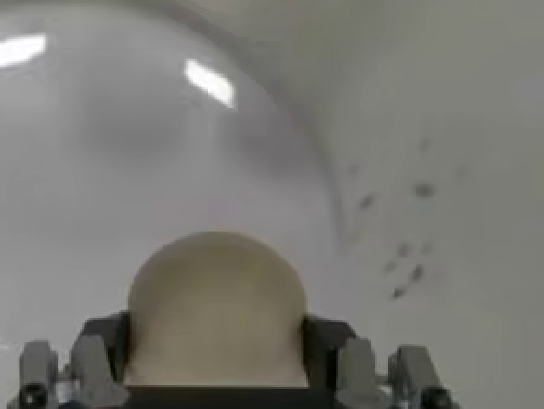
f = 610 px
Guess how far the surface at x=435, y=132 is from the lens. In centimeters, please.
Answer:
Around 43.2 cm.
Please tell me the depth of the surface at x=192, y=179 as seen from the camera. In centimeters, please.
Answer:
It's 38.1 cm away.
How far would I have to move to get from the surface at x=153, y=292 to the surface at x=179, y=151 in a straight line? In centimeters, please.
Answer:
Close to 16.8 cm.
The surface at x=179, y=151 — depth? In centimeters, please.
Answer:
Close to 37.8 cm.
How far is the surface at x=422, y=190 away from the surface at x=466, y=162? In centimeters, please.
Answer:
Roughly 3.8 cm in a straight line.
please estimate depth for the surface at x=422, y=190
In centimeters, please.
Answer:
43.0 cm, roughly.
